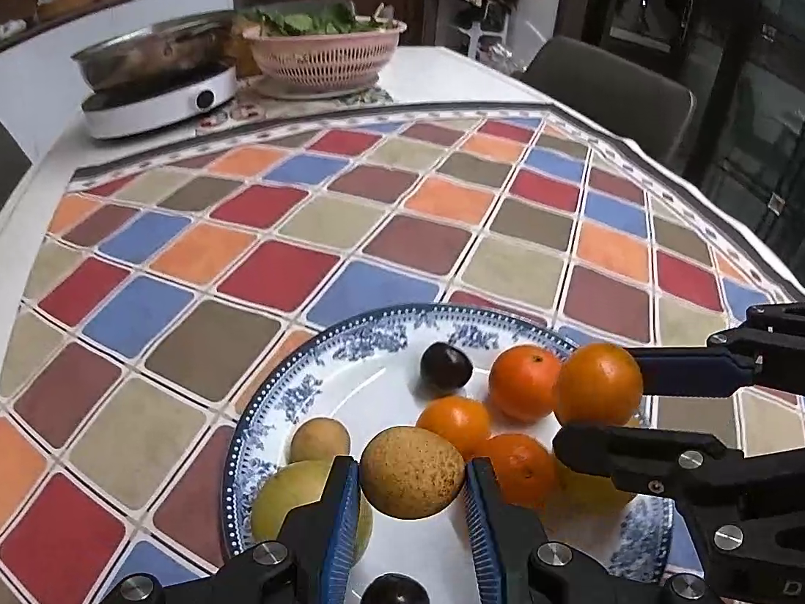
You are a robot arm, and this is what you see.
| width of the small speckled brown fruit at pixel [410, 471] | 2.6 cm. |
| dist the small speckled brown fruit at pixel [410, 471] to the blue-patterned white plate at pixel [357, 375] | 14.0 cm. |
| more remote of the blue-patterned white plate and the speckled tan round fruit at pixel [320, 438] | The blue-patterned white plate. |
